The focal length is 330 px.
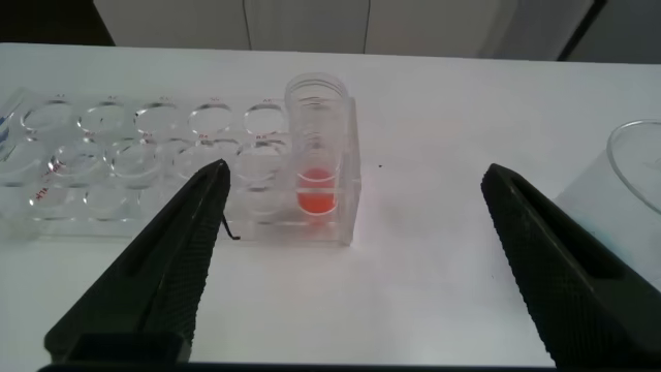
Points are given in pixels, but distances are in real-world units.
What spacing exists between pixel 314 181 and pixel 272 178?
0.088ft

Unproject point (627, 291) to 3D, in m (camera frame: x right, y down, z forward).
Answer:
(0.063, 0.022, 0.069)

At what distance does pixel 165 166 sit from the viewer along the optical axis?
0.208 m

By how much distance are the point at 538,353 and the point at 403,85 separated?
0.269m

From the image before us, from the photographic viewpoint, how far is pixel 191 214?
0.091m

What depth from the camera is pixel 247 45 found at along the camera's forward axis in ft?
3.672

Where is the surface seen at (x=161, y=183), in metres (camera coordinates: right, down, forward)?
(-0.103, -0.001, 0.210)

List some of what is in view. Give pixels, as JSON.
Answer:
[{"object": "clear plastic rack", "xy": [186, 165]}]

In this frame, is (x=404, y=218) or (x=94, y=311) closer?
(x=94, y=311)

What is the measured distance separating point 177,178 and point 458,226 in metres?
0.205

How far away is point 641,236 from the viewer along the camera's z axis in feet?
0.543

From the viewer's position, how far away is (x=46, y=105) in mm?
235

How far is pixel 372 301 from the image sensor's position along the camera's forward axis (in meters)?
0.223

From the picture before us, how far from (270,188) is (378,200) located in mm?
97

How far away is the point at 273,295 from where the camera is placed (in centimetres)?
22.4

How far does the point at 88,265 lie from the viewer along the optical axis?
23.2 centimetres

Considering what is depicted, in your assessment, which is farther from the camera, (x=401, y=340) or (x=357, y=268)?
(x=357, y=268)

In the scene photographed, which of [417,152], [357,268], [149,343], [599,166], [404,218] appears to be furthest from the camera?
[417,152]
